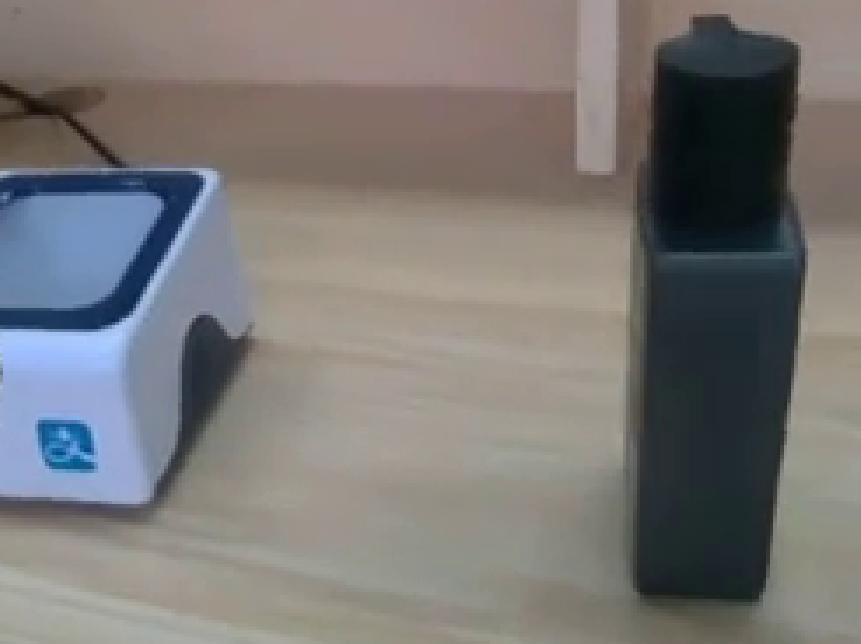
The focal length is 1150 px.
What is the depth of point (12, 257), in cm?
37.5
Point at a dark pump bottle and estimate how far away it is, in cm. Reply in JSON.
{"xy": [722, 229], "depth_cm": 25.4}
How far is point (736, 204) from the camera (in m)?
0.252
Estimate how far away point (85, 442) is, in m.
0.340
